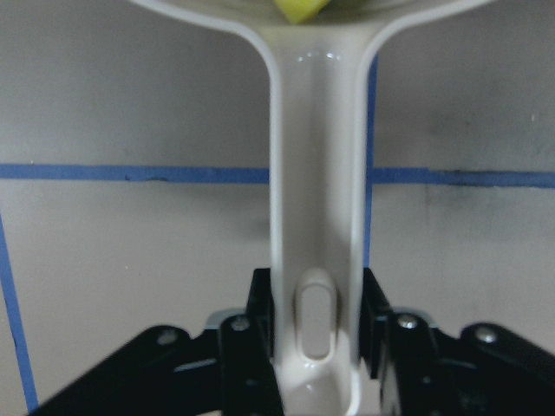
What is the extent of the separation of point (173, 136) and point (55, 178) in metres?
0.08

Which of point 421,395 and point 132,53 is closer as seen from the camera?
point 421,395

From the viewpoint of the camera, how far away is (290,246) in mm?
155

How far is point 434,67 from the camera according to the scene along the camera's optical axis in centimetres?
23.2

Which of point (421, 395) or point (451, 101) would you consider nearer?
point (421, 395)

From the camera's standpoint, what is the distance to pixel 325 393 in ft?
0.51

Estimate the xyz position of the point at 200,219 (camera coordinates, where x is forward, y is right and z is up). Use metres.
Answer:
(0.257, -0.052, -0.008)

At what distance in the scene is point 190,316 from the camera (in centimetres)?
26.9

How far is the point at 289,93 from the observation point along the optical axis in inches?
5.94

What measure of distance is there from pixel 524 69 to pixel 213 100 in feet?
0.60

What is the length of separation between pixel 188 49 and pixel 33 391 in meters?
0.26

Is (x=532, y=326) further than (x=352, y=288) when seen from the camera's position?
Yes

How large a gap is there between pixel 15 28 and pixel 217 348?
0.817 feet

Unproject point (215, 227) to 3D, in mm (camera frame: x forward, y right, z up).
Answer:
(257, -42, -13)

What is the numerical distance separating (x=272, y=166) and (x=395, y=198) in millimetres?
123

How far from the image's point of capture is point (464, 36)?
0.750ft

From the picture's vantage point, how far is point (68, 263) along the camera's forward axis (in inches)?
10.45

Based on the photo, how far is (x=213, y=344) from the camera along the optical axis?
4.10 inches

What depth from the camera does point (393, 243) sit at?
0.835 ft

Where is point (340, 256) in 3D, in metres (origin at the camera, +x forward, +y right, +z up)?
(0.152, 0.022, -0.019)

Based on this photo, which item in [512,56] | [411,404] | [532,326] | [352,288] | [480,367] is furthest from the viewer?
[532,326]

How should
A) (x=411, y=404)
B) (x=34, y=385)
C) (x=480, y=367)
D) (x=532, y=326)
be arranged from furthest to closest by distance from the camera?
(x=34, y=385) > (x=532, y=326) > (x=480, y=367) > (x=411, y=404)

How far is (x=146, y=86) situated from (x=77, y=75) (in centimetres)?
4.3
